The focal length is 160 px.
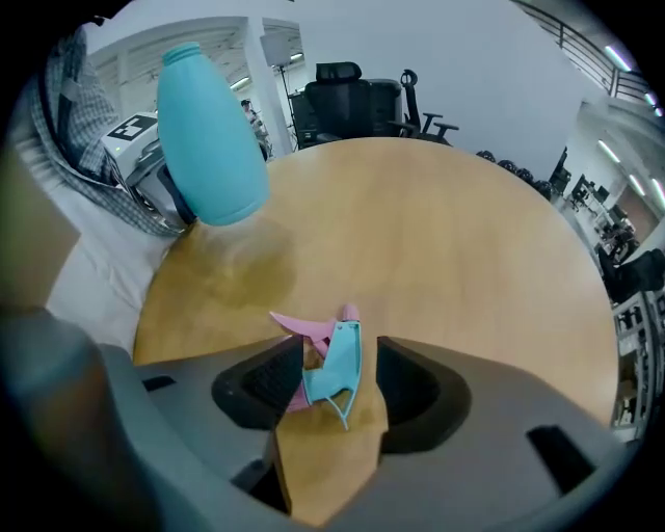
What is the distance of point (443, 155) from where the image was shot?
356 mm

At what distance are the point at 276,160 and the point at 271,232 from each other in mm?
333

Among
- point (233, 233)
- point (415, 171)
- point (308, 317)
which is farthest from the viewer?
point (415, 171)

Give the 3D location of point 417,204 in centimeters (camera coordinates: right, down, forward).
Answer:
(13.0, -9.3, 22.7)

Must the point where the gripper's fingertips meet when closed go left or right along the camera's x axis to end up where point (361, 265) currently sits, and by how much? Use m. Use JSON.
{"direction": "right", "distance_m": 0.034}

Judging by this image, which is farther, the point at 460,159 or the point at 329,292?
the point at 460,159

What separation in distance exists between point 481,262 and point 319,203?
0.819 ft

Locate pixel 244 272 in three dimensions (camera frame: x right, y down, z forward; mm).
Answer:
(-114, 13, 179)

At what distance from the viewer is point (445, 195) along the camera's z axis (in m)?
0.238

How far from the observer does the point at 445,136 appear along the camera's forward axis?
5.003 ft

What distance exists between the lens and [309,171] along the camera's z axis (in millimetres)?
326

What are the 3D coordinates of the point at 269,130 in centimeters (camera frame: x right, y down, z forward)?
(-107.4, -213.3, 198.4)

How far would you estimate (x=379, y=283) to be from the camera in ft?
0.511

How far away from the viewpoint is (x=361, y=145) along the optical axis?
40.6 cm

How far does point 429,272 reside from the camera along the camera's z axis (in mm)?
157

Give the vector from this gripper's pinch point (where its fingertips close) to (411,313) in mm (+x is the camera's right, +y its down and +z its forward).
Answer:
(78, -5, 28)

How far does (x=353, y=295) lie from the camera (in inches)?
5.92

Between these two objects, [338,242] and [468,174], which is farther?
[468,174]

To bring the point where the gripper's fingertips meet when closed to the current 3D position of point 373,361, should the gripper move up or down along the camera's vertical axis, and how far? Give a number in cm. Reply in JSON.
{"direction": "down", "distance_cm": 3.2}

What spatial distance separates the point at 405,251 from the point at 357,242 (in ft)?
0.192

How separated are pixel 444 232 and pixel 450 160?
0.332 m

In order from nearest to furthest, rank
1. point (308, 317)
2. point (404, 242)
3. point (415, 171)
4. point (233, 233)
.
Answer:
point (308, 317) < point (404, 242) < point (233, 233) < point (415, 171)

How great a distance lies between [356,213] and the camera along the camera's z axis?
22.3cm

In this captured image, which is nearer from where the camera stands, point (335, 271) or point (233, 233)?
point (335, 271)

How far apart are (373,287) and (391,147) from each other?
1.486 feet

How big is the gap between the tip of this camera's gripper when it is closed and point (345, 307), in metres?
0.040

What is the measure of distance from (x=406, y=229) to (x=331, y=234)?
100 mm
